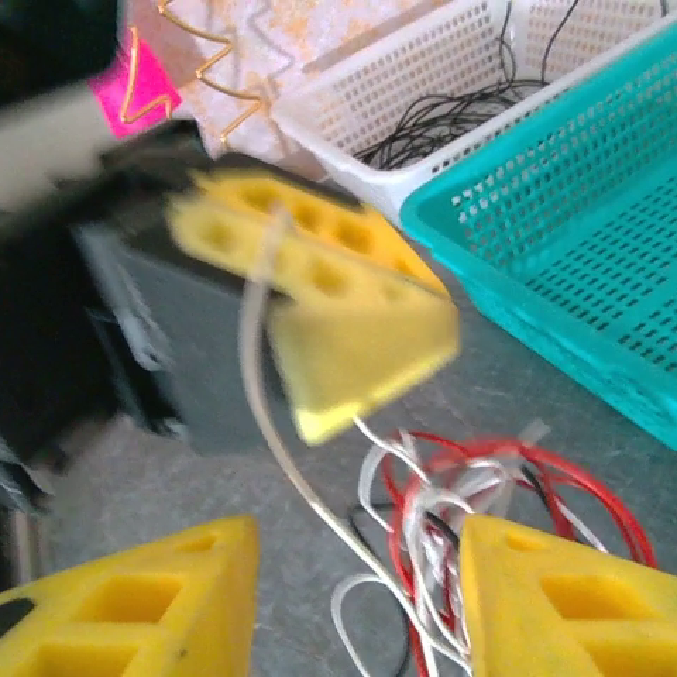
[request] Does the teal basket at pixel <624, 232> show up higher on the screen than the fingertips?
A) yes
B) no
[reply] A) yes
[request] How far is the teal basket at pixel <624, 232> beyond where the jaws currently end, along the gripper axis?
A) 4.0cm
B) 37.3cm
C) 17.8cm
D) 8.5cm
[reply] B) 37.3cm
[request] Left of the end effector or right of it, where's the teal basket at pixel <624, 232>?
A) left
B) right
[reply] B) right
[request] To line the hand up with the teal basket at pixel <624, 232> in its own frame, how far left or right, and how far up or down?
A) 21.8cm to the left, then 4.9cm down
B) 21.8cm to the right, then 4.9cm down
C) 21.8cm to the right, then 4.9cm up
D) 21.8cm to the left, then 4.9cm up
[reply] B) 21.8cm to the right, then 4.9cm down
